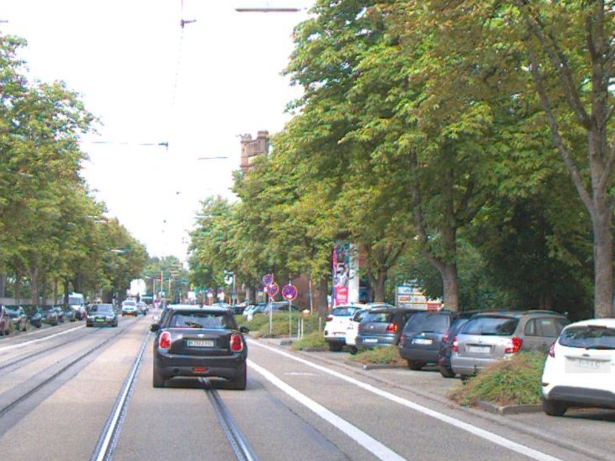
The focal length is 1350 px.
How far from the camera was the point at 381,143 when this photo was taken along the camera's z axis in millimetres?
34919

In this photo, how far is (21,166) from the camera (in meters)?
58.2

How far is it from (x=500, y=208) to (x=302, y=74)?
25.3 ft

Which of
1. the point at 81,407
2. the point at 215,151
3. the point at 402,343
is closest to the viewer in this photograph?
the point at 81,407

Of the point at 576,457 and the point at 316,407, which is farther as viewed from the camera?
the point at 316,407

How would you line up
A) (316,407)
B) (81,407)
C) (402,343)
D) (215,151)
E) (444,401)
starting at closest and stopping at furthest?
(81,407)
(316,407)
(444,401)
(402,343)
(215,151)

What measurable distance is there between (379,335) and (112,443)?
25859 millimetres

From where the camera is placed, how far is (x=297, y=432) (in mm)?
15811

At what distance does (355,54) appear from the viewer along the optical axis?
122 feet

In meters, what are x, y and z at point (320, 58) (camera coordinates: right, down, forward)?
(0.34, -4.39, 36.93)

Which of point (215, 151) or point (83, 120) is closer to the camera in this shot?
point (83, 120)

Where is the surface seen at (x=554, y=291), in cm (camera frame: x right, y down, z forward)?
(784, 187, 4364)

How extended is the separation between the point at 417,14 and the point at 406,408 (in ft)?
22.9

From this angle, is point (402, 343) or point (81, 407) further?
point (402, 343)

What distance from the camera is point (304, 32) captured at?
125ft

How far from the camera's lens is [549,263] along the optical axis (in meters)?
43.5

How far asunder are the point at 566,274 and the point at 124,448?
107ft

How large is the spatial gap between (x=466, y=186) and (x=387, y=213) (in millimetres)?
2515

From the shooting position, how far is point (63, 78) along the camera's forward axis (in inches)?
2412

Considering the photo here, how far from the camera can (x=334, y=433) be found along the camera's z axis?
52.4ft

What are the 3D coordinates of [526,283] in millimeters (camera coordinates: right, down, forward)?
(7049, 1627, 44142)

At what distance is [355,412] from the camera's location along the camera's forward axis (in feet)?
62.9

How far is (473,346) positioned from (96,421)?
11674 millimetres
